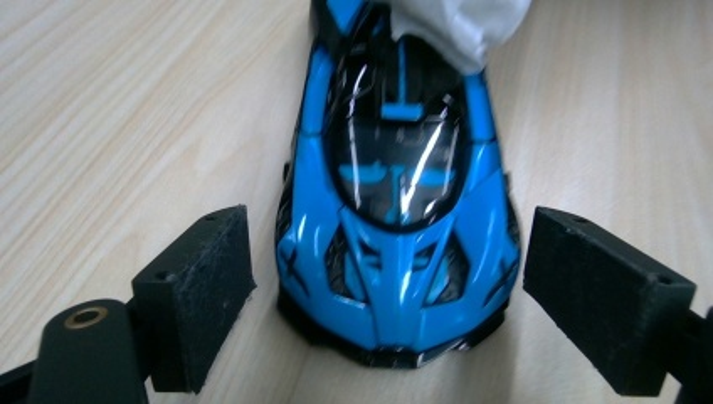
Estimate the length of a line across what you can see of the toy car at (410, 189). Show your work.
True size ~ 6.4 cm
Opposite edges: (286, 169), (510, 206)
Size in pixels = sqrt((510 - 286)**2 + (206 - 169)**2) = 227 px
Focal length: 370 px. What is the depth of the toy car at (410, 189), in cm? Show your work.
Distance = focal length * true size / size in pixels = 370 * 6.4 / 227 = 10.4 cm
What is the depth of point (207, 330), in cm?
7.1
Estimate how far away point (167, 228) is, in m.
0.125
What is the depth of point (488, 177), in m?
0.105
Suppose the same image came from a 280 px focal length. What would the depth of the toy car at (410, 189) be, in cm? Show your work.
Distance = focal length * true size / size in pixels = 280 * 6.4 / 227 = 7.9 cm
